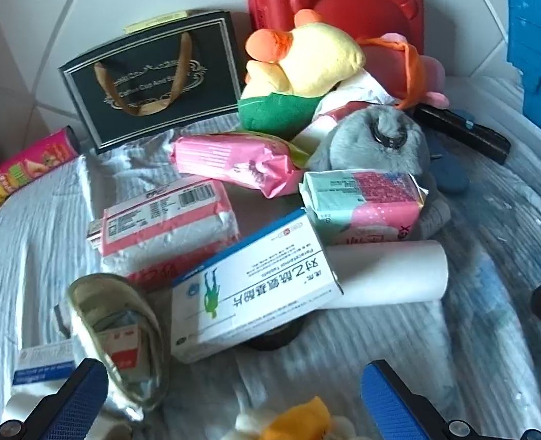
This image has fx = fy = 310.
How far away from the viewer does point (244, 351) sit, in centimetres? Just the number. 20.6
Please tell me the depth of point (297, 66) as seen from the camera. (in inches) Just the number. 10.5
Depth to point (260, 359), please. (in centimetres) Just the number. 20.0
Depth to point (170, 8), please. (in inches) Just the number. 18.2
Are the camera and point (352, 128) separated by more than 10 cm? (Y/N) Y
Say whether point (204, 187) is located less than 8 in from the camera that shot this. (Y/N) N
